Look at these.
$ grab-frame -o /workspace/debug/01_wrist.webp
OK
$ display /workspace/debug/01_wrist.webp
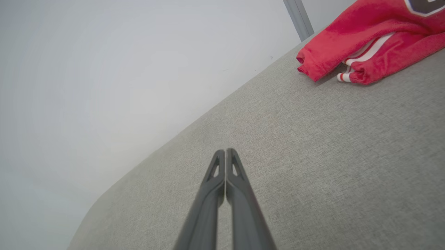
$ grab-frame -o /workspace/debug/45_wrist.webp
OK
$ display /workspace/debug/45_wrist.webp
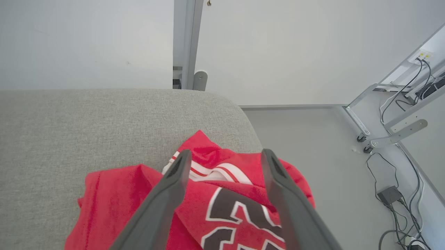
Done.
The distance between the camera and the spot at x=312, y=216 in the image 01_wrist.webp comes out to 15.0 centimetres.
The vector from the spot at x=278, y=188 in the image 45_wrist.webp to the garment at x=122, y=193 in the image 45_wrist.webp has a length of 17.2 centimetres.
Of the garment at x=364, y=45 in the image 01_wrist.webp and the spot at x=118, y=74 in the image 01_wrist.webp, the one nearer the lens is the garment at x=364, y=45 in the image 01_wrist.webp.
